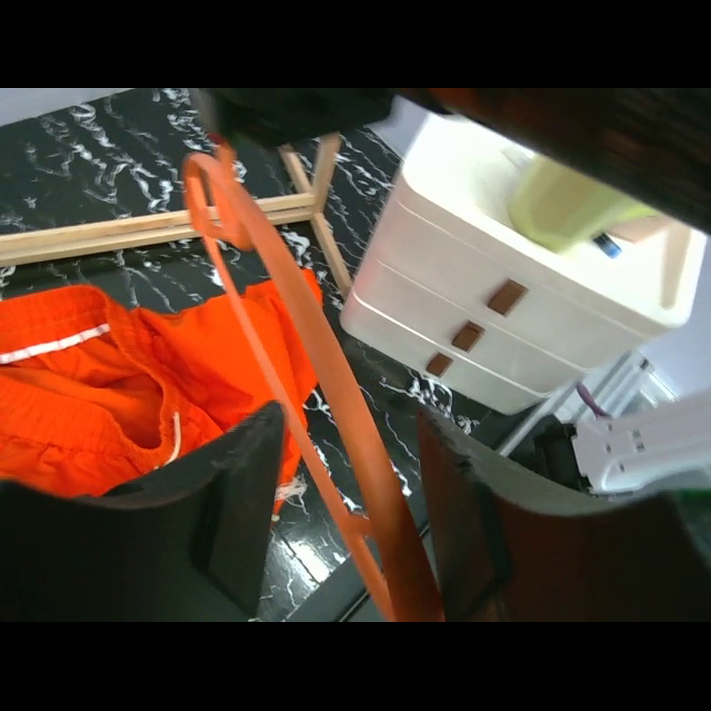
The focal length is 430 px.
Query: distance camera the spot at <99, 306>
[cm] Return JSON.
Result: {"estimate_cm": 45.9}
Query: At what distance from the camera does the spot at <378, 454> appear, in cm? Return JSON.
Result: {"estimate_cm": 11.2}
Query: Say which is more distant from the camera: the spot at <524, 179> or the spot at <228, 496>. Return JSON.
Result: {"estimate": "spot at <524, 179>"}
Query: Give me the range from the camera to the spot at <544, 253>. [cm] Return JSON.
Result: {"estimate_cm": 35.1}
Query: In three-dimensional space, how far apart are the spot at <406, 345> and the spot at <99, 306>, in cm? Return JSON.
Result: {"estimate_cm": 34.5}
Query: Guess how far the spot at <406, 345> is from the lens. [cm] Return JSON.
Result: {"estimate_cm": 52.9}
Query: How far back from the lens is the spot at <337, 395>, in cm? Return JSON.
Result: {"estimate_cm": 11.8}
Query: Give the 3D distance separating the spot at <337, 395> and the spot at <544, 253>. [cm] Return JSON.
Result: {"estimate_cm": 29.7}
